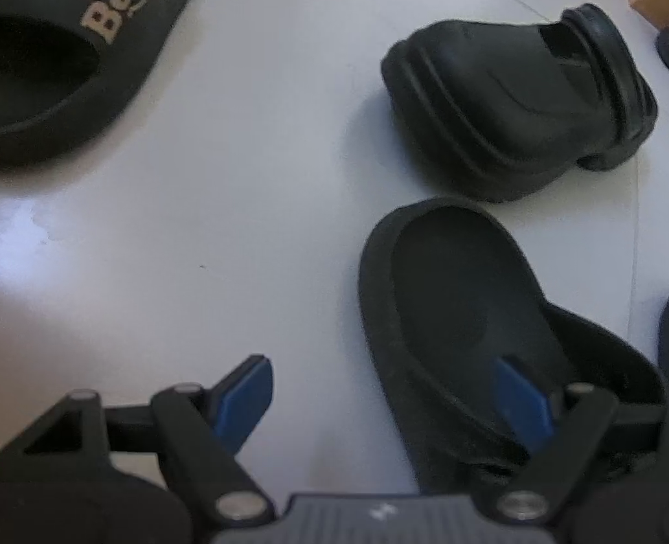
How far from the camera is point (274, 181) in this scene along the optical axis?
0.865ft

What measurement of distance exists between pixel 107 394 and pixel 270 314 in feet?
0.286

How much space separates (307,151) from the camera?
277mm

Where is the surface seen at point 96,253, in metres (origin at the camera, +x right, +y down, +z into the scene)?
(-0.116, -0.008, 0.220)

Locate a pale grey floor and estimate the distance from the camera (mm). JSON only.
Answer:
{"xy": [271, 65], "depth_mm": 292}

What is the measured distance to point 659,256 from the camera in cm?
34.9

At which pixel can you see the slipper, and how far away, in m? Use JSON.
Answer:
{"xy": [76, 20], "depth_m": 0.192}

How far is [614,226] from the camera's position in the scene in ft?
1.117

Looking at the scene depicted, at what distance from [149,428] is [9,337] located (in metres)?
0.148

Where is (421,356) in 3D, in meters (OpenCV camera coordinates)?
(0.039, 0.038, 0.219)

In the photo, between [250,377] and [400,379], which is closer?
[250,377]

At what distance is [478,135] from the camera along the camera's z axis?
0.246 metres

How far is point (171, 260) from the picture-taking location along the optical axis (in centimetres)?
23.1

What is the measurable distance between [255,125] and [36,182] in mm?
128

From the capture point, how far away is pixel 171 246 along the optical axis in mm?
233

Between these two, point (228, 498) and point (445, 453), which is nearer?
point (228, 498)

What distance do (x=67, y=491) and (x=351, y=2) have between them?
37.0 centimetres

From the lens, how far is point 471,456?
0.628 feet

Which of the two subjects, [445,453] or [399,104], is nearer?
[445,453]
